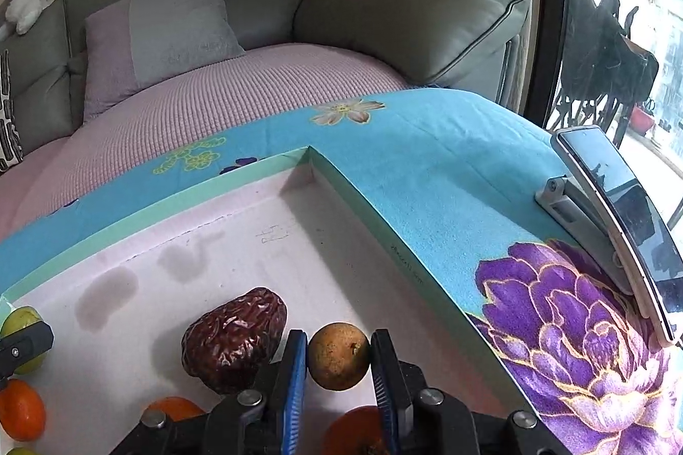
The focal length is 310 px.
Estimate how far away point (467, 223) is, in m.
0.185
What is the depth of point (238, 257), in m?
0.184
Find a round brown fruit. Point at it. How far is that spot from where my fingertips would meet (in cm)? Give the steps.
Where the fingertips would meet: at (337, 345), depth ≈ 12.9 cm
Round brown fruit: at (337, 348), depth ≈ 11.0 cm
Forward = object depth - fingertip depth = 11.0 - 12.9 = -1.9 cm
Right of the fingertips ≈ 0.0 cm
Down from the fingertips ≈ -0.4 cm
Distance = sqrt(forward^2 + right^2 + down^2) = sqrt((-1.9)^2 + 0.0^2 + (-0.4)^2) = 1.9 cm
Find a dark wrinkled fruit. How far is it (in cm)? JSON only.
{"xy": [224, 348], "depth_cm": 11.2}
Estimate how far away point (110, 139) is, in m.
0.363
